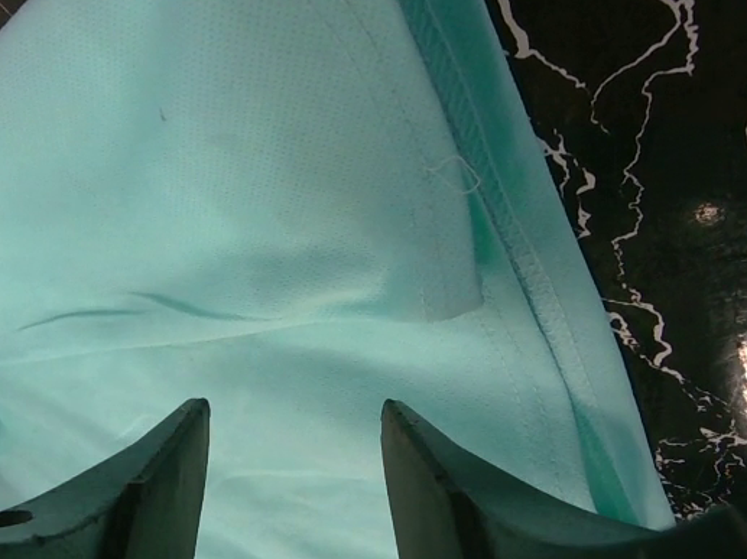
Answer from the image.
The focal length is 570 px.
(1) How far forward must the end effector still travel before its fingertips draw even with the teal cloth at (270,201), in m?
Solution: 0.053 meters
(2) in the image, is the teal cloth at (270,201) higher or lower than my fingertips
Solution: higher
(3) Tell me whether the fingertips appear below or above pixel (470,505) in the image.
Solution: above
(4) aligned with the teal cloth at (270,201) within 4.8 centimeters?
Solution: yes
